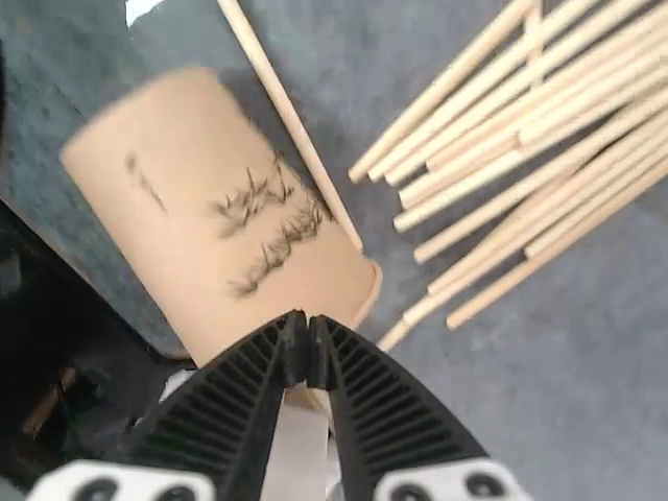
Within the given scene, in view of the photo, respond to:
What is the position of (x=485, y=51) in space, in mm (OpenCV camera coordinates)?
(48, -67, 160)

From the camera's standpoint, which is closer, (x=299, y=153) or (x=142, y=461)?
(x=142, y=461)

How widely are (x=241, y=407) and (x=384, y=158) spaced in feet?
0.375

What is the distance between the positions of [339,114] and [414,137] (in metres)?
0.029

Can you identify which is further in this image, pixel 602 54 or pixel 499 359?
pixel 499 359

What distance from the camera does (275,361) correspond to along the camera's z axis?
4.34 inches

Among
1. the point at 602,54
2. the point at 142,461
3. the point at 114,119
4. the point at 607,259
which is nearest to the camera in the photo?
the point at 142,461

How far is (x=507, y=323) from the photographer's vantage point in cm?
22.2

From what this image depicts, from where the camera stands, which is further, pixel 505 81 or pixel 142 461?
pixel 505 81

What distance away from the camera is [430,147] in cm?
17.5

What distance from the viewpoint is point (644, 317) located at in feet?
0.722

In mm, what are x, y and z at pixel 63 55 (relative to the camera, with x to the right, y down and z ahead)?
(-100, -70, 168)

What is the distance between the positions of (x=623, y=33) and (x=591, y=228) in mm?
75

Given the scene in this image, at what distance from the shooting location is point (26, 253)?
206 mm

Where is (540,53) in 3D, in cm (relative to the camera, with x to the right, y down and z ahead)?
(6.6, -6.7, 16.0)

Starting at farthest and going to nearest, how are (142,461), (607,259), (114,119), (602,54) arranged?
(607,259), (602,54), (114,119), (142,461)

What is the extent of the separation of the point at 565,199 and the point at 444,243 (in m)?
0.050

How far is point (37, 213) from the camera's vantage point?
7.76 inches

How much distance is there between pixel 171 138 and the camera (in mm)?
136

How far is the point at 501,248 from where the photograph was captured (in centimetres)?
20.1

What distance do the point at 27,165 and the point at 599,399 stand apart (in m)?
0.286

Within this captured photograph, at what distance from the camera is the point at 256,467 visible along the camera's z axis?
9.4 cm

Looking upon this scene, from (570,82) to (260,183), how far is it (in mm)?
112
